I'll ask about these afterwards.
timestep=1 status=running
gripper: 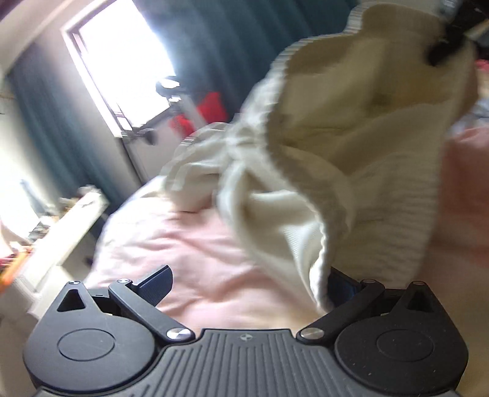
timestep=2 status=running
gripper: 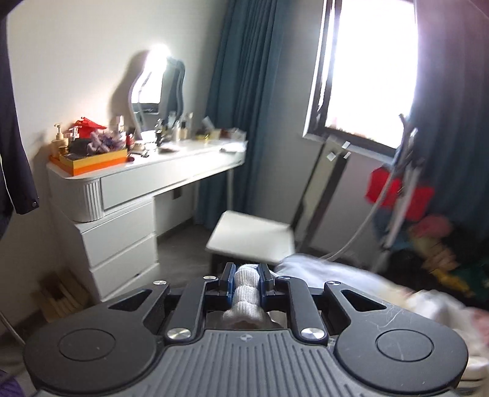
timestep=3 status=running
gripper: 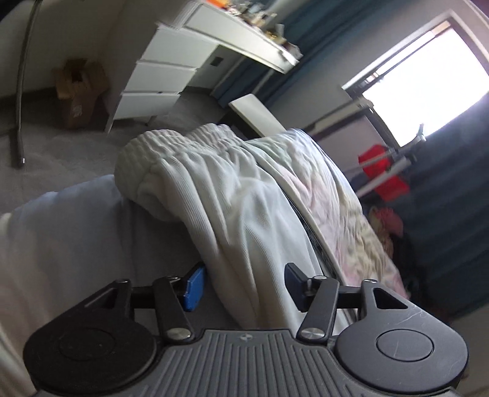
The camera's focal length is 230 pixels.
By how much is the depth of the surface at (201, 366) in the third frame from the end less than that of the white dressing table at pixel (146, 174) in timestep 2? 2.7 feet
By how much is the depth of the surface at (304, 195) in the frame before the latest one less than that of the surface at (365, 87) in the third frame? 1.2 feet
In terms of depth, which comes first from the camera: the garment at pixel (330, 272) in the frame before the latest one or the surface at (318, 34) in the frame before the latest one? the garment at pixel (330, 272) in the frame before the latest one
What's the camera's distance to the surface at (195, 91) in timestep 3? about 5.7 feet
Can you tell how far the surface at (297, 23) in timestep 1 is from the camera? about 4.2 feet
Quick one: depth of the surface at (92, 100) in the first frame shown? about 4.7 feet
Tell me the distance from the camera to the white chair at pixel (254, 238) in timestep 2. about 3.5 feet
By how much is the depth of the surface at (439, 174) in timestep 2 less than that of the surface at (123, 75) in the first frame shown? 1.3 feet
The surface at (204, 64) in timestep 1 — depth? about 4.5 feet
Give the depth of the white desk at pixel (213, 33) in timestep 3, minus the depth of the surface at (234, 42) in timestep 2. -1.8 feet
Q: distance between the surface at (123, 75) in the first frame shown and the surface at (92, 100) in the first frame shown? about 1.1 feet
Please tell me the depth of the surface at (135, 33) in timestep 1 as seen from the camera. about 4.2 feet
